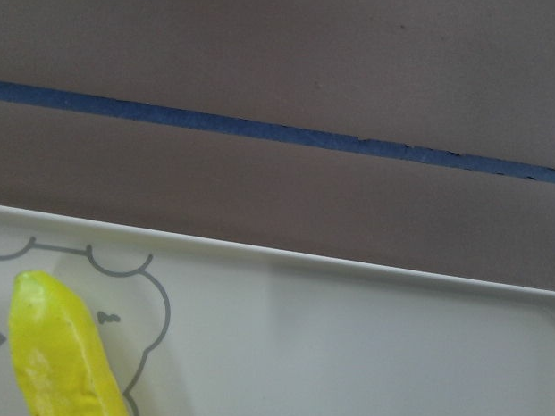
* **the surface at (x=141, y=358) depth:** 20.3 cm.
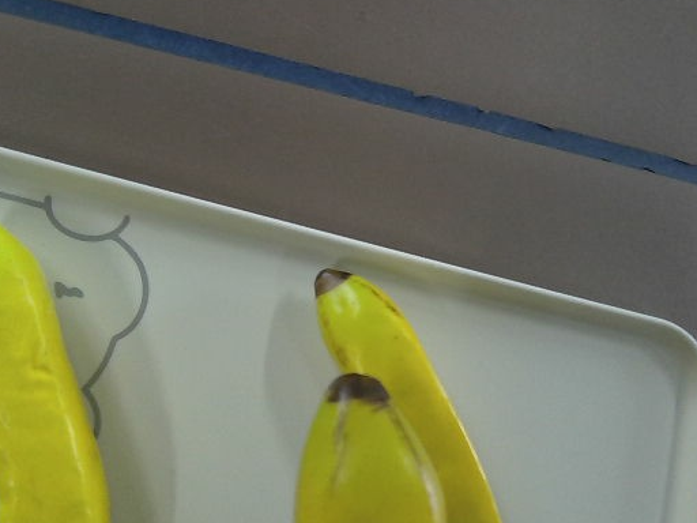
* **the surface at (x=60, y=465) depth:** 19.8 cm.
